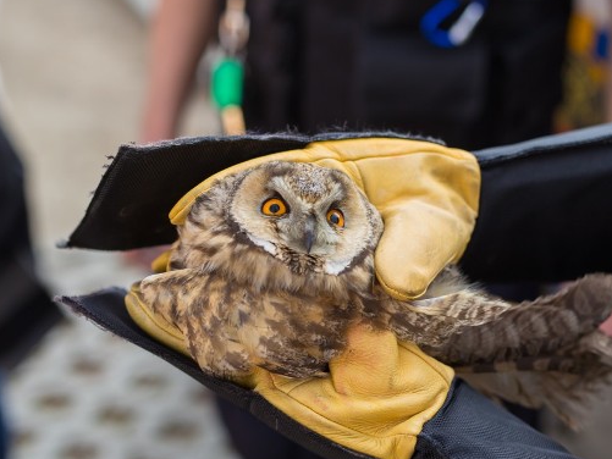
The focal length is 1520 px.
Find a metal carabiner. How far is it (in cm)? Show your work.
Pixel: (459, 23)
Endpoints: (424, 36), (485, 1)
Apparent span = √((485 − 424)² + (36 − 1)²) = 70 px
Real span ≈ 5.8 cm
Depth = focal length × real span / apparent span = 1520 × 5.8 / 70 = 125.9 cm
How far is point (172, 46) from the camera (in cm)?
143.7
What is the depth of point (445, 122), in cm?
128.2
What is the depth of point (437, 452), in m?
0.846
